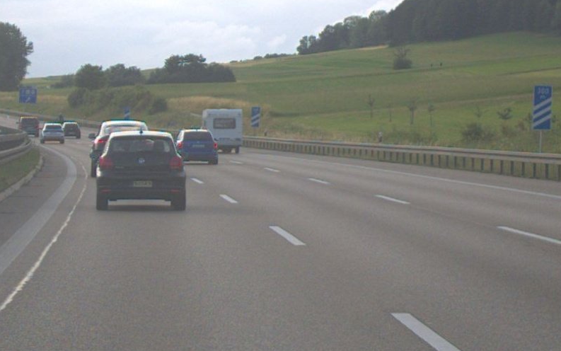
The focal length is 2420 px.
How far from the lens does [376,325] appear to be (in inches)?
745

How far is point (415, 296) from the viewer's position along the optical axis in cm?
2227

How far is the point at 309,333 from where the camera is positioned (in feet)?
59.5

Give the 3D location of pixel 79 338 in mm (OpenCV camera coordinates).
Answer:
(-1466, 1182, 17682)

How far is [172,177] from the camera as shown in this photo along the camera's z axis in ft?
139

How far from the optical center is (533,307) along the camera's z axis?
69.1 ft

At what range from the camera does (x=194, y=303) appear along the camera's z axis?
69.6ft

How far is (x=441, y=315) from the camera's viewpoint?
65.4ft

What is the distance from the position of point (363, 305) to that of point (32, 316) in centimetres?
317

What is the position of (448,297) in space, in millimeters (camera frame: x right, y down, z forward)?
(1543, 1110, 22279)

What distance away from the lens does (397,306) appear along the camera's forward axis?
21.0 meters

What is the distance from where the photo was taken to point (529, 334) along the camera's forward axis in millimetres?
18350

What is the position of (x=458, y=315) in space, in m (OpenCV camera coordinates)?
(1.45, 1.14, 19.89)
